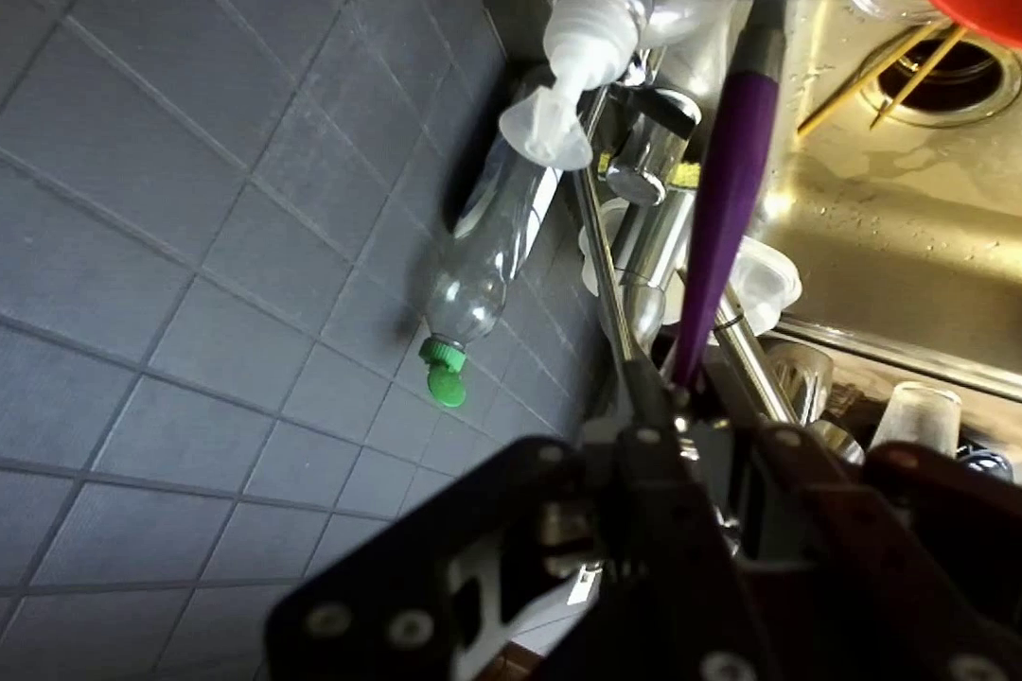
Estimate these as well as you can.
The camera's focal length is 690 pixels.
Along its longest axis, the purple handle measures 6.6cm.
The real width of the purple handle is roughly 1.0cm.
